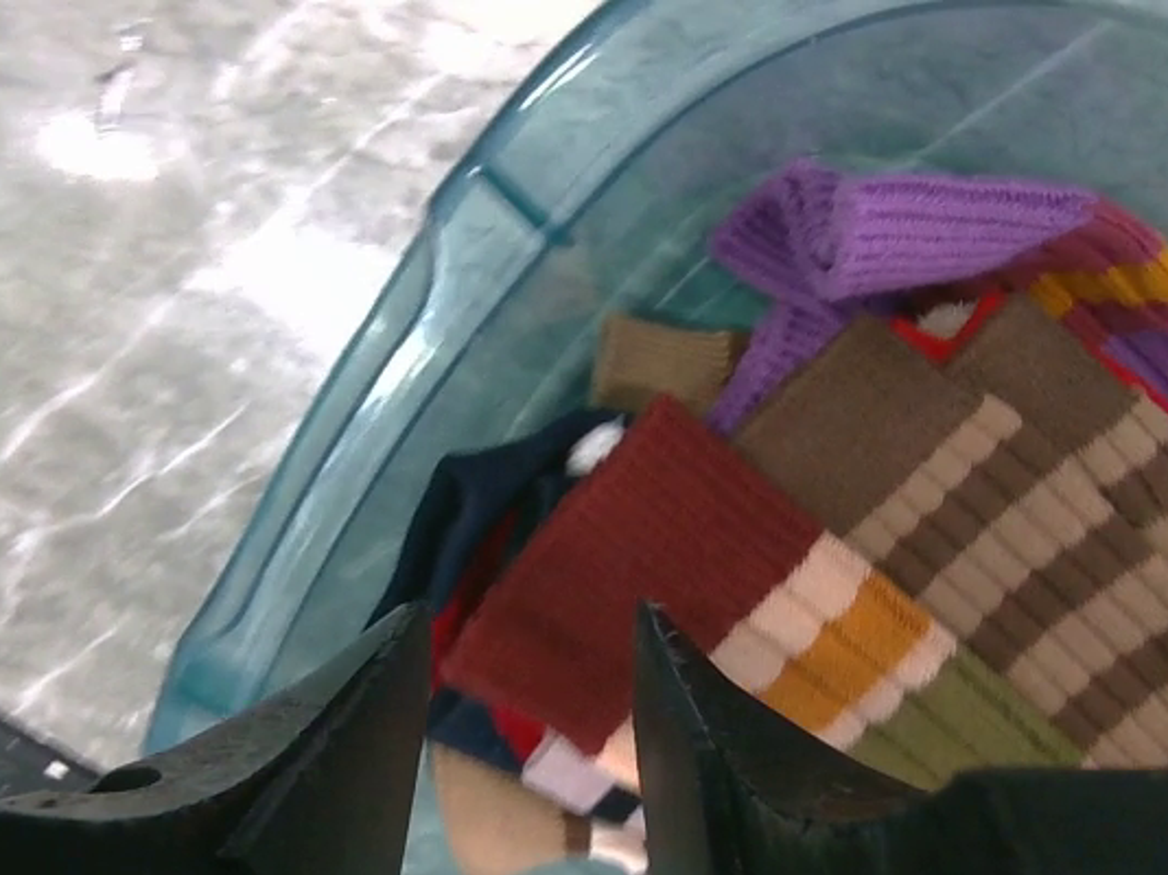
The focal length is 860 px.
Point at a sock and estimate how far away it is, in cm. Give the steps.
Location: (945, 491)
Edge pixels: (949, 626), (1083, 473)
Apparent size = √((1083 - 949)² + (626 - 473)²) = 203 px
Physical size ≈ 3.6 cm
Depth = focal length × physical size / apparent size = 860 × 3.6 / 203 = 15.3 cm
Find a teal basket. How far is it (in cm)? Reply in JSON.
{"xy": [576, 213], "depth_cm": 11.9}
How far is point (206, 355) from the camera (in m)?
0.216
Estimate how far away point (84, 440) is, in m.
0.228
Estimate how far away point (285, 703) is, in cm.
9.9
